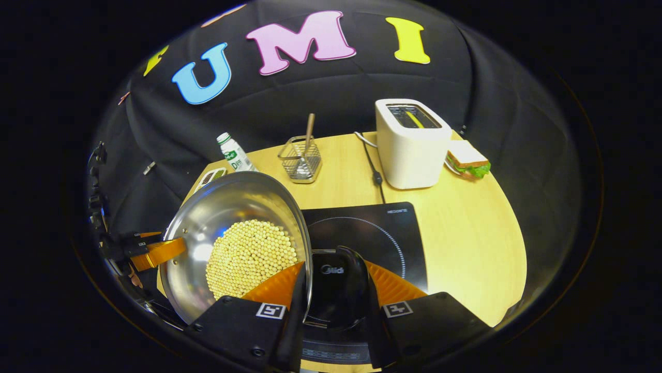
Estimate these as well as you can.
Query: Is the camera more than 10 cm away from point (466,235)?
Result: yes
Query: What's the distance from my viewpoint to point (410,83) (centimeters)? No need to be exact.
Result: about 50 cm
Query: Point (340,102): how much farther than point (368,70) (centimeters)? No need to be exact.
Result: about 12 cm
